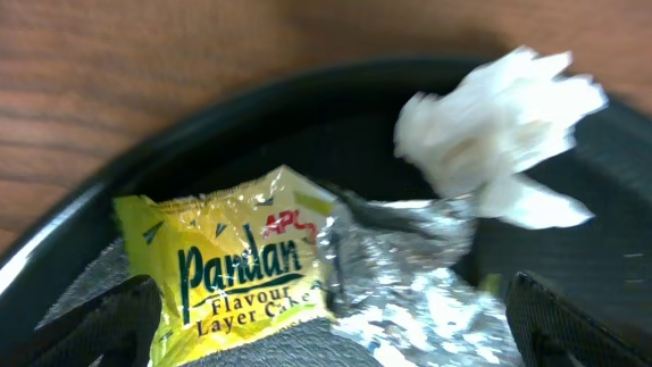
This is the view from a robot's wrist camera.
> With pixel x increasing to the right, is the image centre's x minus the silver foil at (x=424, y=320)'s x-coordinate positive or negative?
negative
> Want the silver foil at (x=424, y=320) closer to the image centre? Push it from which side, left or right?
right
